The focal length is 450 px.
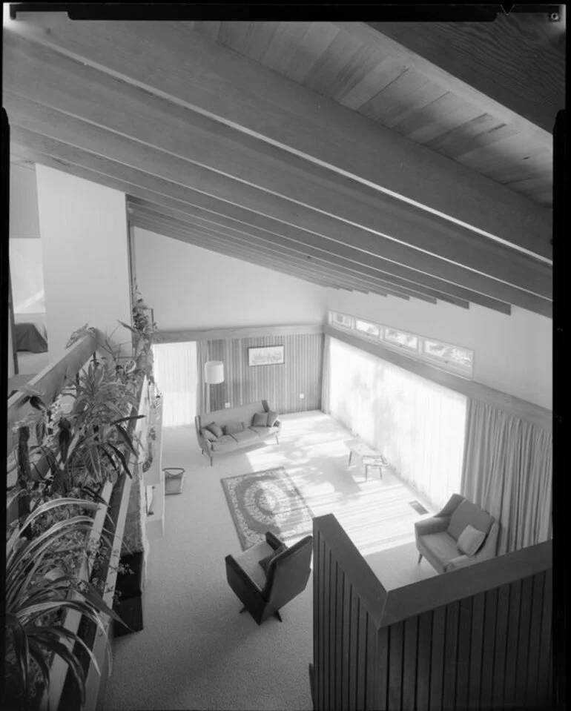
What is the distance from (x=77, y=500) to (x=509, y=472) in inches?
187

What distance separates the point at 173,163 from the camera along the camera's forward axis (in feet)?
9.91

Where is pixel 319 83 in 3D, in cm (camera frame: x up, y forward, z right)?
(100, 166, 12)

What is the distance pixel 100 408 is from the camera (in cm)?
243

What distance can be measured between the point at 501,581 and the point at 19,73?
274 cm

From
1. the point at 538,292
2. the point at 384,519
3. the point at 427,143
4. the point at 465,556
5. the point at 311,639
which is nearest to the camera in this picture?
the point at 427,143

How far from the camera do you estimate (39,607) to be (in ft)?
3.69

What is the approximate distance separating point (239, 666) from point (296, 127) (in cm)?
216

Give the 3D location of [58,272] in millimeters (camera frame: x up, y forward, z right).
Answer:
(855, 4648, -2333)

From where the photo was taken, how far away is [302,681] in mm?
1256

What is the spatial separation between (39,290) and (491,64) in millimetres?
5386

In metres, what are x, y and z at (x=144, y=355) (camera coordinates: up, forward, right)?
(0.00, 5.28, -1.65)

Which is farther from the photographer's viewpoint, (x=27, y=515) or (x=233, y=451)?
(x=233, y=451)

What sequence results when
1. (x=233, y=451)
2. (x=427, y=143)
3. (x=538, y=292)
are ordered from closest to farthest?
1. (x=427, y=143)
2. (x=538, y=292)
3. (x=233, y=451)

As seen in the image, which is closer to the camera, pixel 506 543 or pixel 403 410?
pixel 506 543

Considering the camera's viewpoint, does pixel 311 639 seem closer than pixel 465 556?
Yes

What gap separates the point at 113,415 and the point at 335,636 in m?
1.73

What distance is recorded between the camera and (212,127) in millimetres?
2330

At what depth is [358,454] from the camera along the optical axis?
7.73 metres

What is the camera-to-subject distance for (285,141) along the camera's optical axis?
5.88 feet

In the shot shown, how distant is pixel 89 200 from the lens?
15.1ft

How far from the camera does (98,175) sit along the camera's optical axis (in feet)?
14.5

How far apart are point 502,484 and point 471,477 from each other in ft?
1.95
